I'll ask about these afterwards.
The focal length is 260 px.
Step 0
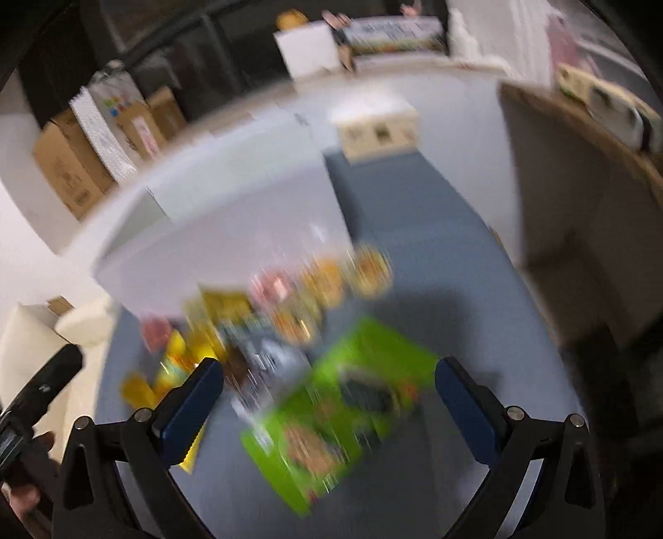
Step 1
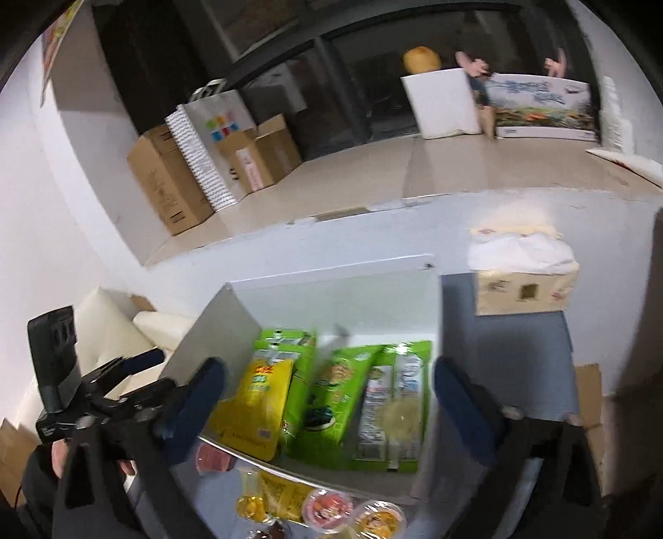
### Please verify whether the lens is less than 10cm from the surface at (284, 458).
No

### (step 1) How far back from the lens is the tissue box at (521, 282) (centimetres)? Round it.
In camera coordinates, the tissue box at (521, 282) has a depth of 22cm.

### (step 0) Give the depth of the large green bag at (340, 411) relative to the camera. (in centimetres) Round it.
Relative to the camera, the large green bag at (340, 411) sits at a depth of 17cm.

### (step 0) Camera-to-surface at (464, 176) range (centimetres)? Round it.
The range from the camera to the surface at (464, 176) is 50cm.

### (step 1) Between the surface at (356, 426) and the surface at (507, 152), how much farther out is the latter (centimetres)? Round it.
The surface at (507, 152) sits deeper in the scene than the surface at (356, 426), by 11cm.

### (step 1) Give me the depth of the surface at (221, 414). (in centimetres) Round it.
The camera is separated from the surface at (221, 414) by 27cm.

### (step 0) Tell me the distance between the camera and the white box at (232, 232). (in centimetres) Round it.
The image puts the white box at (232, 232) at a depth of 20cm.

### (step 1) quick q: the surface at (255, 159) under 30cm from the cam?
No

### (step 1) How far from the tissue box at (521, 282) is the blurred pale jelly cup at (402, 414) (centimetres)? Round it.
A straight line from the blurred pale jelly cup at (402, 414) to the tissue box at (521, 282) would be 19cm long.

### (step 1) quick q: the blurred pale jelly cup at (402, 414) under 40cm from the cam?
Yes

